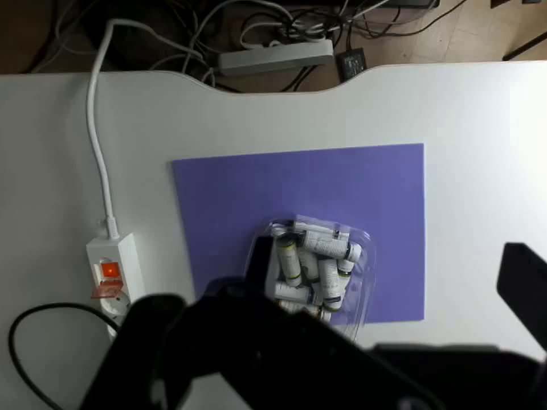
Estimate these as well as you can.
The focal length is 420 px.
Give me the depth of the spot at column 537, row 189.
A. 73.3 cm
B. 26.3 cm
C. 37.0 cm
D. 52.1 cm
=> D.
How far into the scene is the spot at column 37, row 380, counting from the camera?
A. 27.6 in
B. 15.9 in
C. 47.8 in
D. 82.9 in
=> A.
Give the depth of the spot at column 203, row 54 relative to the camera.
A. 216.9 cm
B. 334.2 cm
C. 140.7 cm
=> C.
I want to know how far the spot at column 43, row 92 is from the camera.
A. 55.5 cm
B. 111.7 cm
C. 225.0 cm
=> A.
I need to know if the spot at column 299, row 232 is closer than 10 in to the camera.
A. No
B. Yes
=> A.
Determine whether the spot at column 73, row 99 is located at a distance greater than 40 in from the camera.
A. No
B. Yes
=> A.
